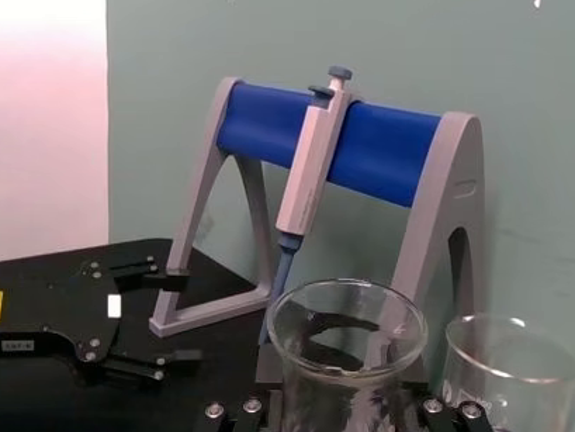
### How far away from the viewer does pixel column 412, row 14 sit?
approximately 49.1 centimeters

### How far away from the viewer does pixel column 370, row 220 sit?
approximately 56.8 centimeters

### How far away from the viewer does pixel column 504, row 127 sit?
approximately 43.7 centimeters

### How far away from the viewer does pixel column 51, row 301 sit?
approximately 36.7 centimeters

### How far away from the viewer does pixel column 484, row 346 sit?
approximately 43.2 centimeters

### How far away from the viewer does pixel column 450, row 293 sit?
approximately 50.0 centimeters

